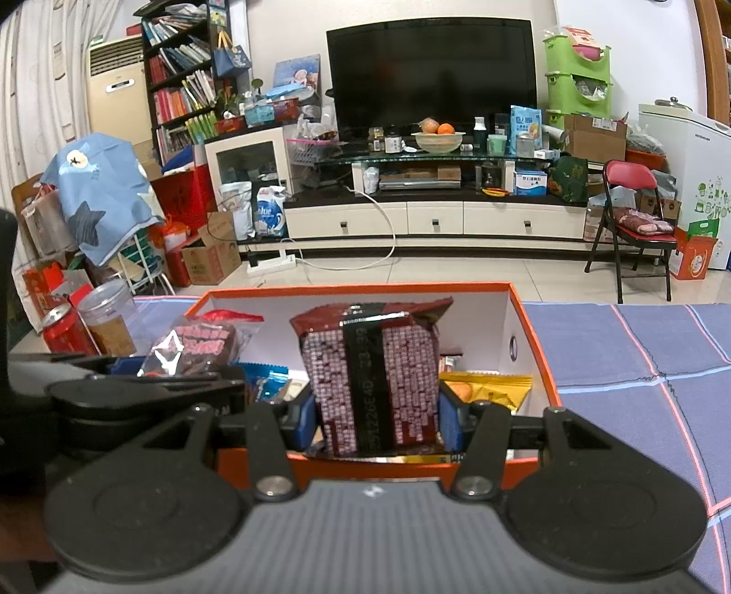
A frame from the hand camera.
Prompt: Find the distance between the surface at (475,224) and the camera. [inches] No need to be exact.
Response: About 55 in.

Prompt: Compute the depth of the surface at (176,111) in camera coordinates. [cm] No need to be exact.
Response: About 166 cm.

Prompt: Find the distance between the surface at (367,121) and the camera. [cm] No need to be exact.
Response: About 154 cm.

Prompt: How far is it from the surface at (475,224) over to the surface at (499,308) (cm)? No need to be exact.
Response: About 121 cm.

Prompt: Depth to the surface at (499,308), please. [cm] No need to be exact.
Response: About 28 cm.

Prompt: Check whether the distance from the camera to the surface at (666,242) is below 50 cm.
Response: Nope.

